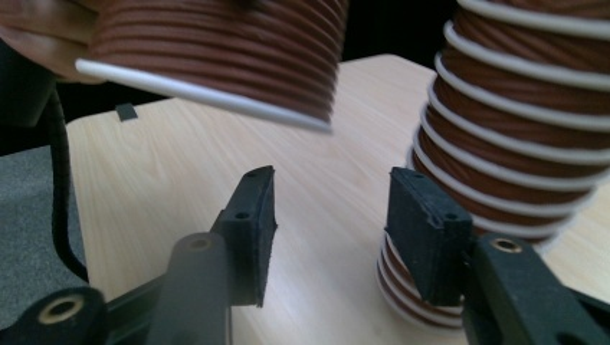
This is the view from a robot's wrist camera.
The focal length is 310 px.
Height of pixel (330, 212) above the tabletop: 0 mm
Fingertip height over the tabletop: 134 mm
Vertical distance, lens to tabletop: 208 mm
